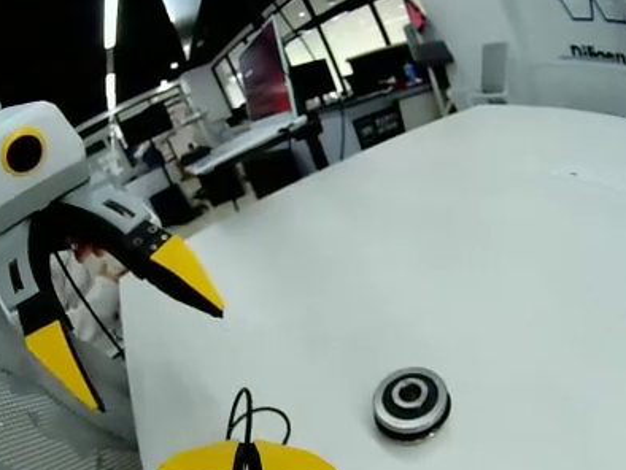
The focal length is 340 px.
Question: is the spot at pixel (293, 210) further away than 250mm from cam
Answer: yep

Question: Is the spot at pixel (415, 116) or the spot at pixel (469, 235) the nearer one?
Answer: the spot at pixel (469, 235)

Question: Compute the depth of the spot at pixel (418, 288) in camera coordinates.
Answer: 267mm

Question: How far back from the lens is the spot at pixel (494, 373)?
Answer: 171mm

Question: how far past the spot at pixel (175, 439) is the spot at pixel (302, 16), depth-wise
Answer: 3073mm

Question: Between the spot at pixel (293, 210) and the spot at pixel (494, 373), how far is it?
Answer: 391mm

